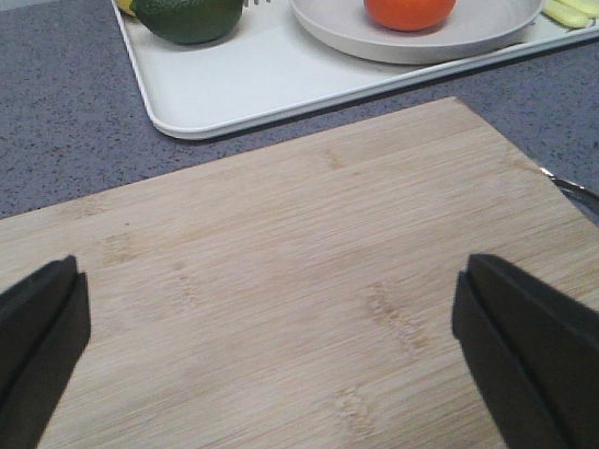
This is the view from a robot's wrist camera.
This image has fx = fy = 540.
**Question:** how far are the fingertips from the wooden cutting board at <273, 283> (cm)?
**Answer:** 12.6

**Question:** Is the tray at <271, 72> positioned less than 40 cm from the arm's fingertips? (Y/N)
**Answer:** Y.

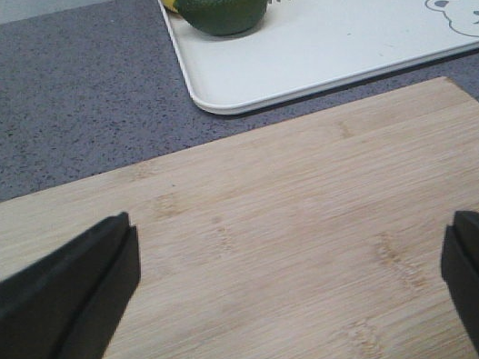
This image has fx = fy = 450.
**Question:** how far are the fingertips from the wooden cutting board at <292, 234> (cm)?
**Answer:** 12.5

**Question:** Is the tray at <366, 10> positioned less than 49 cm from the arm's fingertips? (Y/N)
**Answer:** Y.

